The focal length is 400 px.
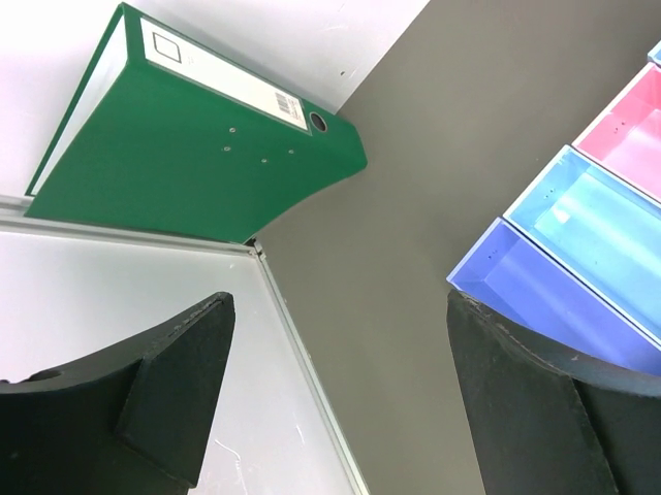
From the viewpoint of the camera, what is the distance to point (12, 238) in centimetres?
47.5

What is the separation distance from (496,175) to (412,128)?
130 mm

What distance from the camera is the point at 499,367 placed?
0.324 feet

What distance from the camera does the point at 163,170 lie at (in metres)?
0.456

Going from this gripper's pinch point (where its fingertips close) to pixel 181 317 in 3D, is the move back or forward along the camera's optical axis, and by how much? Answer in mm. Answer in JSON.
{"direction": "back", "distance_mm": 35}

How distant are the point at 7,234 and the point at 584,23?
67.2 centimetres

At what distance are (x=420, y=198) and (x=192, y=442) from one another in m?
0.423

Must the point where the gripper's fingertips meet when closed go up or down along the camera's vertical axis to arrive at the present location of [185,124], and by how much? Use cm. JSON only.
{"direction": "up", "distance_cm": 14.1}

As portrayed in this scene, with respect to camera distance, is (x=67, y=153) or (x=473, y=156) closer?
(x=67, y=153)

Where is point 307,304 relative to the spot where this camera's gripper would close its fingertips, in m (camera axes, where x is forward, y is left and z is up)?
(0.449, 0.043, -0.065)

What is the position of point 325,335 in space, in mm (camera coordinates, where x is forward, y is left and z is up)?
(569, 14, -123)

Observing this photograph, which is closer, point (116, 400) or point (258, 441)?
point (116, 400)

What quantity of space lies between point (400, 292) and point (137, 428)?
0.433 meters

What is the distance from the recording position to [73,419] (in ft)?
0.202

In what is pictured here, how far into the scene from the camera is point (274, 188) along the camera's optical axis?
1.829 ft

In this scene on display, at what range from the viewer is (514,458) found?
90mm

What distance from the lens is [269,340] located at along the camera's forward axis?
647mm

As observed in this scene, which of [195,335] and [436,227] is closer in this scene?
[195,335]

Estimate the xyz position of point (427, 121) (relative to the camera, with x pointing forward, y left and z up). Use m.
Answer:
(0.496, -0.113, 0.157)

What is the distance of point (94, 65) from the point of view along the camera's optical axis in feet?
1.238

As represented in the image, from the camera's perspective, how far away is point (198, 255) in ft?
2.176

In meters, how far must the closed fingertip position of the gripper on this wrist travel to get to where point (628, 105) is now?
0.305

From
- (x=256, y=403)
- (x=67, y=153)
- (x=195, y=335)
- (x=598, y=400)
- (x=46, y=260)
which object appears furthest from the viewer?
(x=256, y=403)

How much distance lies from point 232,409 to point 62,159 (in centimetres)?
35.6

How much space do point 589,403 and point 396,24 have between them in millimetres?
558

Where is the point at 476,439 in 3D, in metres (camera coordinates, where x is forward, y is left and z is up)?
(0.116, -0.041, -0.055)

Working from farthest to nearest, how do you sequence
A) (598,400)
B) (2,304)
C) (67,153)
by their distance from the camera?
(2,304) > (67,153) > (598,400)
